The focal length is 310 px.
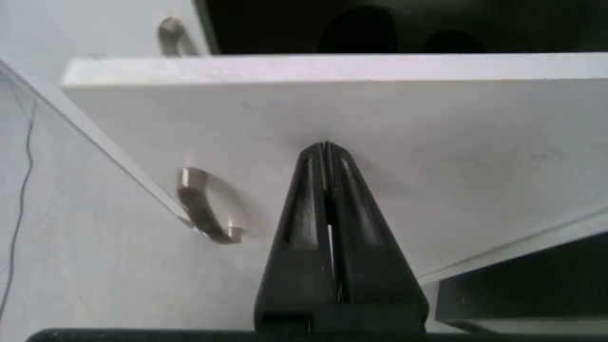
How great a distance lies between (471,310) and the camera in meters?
0.620

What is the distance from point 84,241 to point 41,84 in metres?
0.801

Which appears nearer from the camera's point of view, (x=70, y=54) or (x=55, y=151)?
(x=70, y=54)

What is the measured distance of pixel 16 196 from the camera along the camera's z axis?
1037mm

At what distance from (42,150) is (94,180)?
0.248 meters

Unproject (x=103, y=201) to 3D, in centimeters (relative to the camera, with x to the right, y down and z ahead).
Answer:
(-65.9, 10.9, 102.5)

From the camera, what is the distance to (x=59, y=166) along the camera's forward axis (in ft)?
3.532

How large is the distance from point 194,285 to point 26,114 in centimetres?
92.7

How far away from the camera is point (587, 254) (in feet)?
1.271

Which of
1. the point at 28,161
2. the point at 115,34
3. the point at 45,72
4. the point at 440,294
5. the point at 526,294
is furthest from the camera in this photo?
the point at 28,161

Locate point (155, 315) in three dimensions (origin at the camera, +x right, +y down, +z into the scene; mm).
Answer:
(-426, 425, 896)

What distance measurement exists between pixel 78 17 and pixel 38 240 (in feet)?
3.444

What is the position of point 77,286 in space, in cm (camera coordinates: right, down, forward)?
(-67.4, 35.2, 92.7)

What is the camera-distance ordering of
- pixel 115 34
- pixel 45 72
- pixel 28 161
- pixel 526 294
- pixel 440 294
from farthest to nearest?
pixel 28 161 > pixel 440 294 > pixel 526 294 > pixel 45 72 > pixel 115 34

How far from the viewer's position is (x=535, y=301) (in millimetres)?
452

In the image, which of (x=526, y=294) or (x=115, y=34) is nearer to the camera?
(x=115, y=34)

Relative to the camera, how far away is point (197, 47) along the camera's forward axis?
0.765 ft

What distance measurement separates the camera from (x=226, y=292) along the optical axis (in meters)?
0.918

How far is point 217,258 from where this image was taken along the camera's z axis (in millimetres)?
951

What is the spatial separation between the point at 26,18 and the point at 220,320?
0.842 metres

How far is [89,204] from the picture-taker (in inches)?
40.29

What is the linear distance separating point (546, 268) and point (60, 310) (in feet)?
3.880

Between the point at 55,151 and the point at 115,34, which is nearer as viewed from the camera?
the point at 115,34
